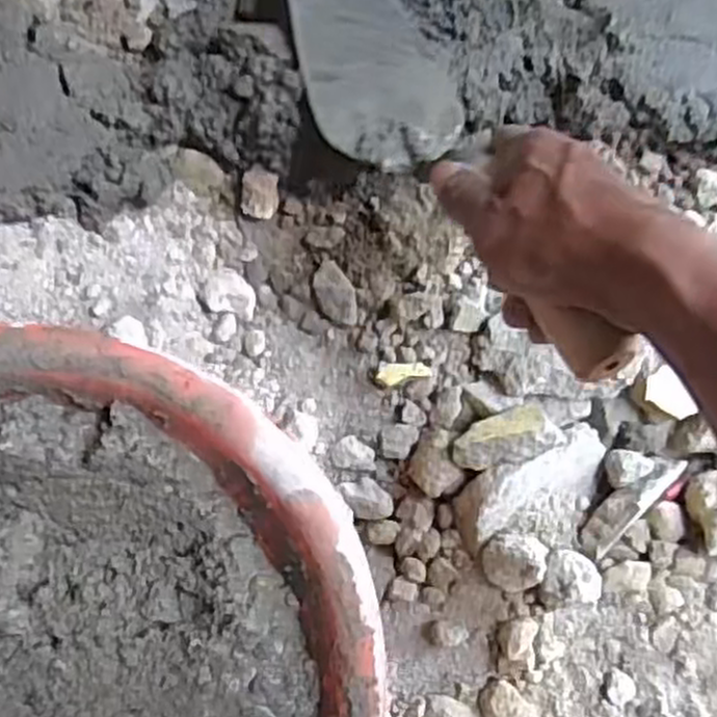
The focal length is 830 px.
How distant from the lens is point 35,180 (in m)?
0.474

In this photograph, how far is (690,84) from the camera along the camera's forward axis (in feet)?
1.941

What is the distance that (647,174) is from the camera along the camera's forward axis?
594mm

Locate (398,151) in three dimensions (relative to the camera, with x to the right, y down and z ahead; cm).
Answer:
(2.1, -11.1, 48.6)

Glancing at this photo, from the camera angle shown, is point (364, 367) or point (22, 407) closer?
point (22, 407)

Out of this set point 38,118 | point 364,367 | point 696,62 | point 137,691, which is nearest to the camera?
point 137,691

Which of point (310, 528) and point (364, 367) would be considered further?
point (364, 367)

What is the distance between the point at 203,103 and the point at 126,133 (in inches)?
1.90

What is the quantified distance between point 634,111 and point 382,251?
0.193 meters

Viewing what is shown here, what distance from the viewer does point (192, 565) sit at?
0.340m

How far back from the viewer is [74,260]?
0.498 meters

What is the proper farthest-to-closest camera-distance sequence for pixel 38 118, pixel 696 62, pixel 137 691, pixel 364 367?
pixel 696 62 → pixel 364 367 → pixel 38 118 → pixel 137 691

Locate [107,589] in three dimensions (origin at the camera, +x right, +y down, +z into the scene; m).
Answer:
(-0.107, 0.098, 0.338)

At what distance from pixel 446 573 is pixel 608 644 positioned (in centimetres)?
11.6

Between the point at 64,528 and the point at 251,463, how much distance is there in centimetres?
8.8

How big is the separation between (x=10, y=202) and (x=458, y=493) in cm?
31.9

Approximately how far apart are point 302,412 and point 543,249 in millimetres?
205

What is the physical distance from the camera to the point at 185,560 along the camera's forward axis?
34.2cm

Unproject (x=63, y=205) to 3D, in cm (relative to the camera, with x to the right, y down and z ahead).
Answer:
(-17.1, -8.6, 49.3)

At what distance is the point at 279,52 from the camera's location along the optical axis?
1.634 feet

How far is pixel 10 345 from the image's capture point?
1.039 ft

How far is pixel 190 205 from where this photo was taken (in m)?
0.523

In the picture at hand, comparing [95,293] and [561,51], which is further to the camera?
[561,51]
